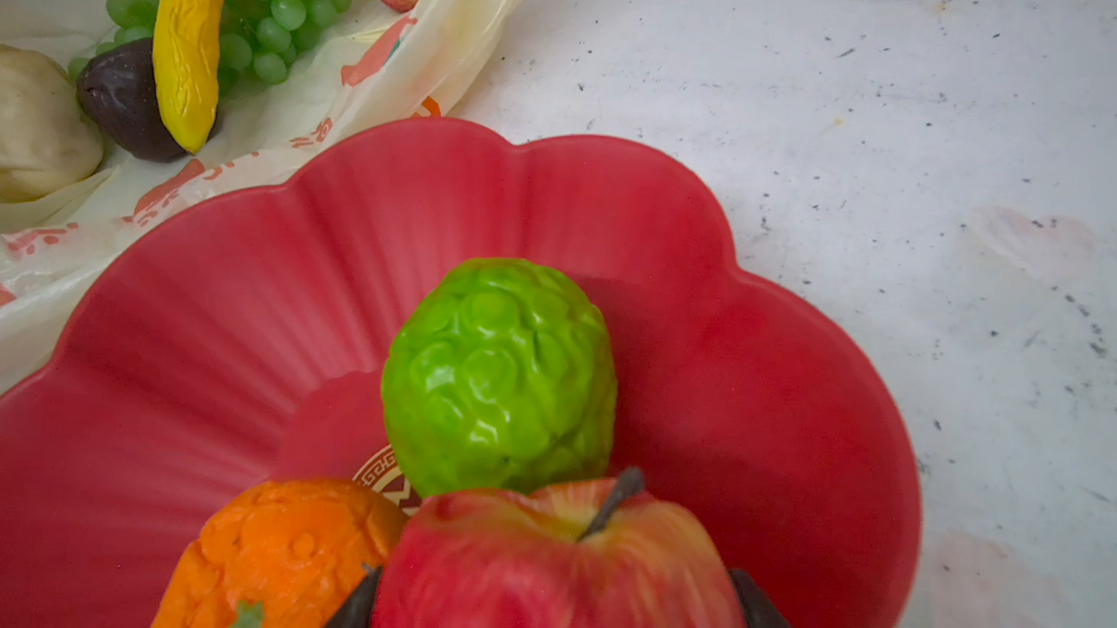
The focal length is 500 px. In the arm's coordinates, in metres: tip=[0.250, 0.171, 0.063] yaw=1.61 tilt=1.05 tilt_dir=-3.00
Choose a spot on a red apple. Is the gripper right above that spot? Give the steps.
Red apple: pixel (552, 615)
Spot straight below the gripper: (548, 601)
Offset right in the picture ≈ 0.005 m
Offset up in the picture ≈ -0.004 m
Picture right, in the arm's axes = (cos(yaw), sin(yaw)) = (cos(1.61), sin(1.61)) = (-0.039, 0.999)
Picture up, in the arm's axes = (-sin(yaw), cos(yaw)) = (-0.999, -0.039)
Move = offset right · picture right + offset up · picture up = 0.005 · (-0.039, 0.999) + (-0.004) · (-0.999, -0.039) = (0.004, 0.005) m
Target = tip + move = (0.250, 0.171) + (0.004, 0.005) = (0.254, 0.176) m
Distance to move = √(0.004² + 0.005²) = 0.006 m
Lined up (within 0.02 m)? 0.006 < 0.02, so yes
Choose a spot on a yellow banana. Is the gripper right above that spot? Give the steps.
Yellow banana: pixel (192, 10)
Spot straight below the gripper: (548, 601)
Offset right in the picture ≈ -0.187 m
Offset up in the picture ≈ 0.259 m
Picture right, in the arm's axes = (cos(yaw), sin(yaw)) = (cos(1.61), sin(1.61)) = (-0.039, 0.999)
Picture up, in the arm's axes = (-sin(yaw), cos(yaw)) = (-0.999, -0.039)
Move = offset right · picture right + offset up · picture up = -0.187 · (-0.039, 0.999) + 0.259 · (-0.999, -0.039) = (-0.251, -0.197) m
Target = tip + move = (0.250, 0.171) + (-0.251, -0.197) = (-0.001, -0.026) m
Distance to move = √((-0.251)² + (-0.197)²) = 0.319 m
Lined up (within 0.02 m)? 0.319 ≥ 0.02, so no
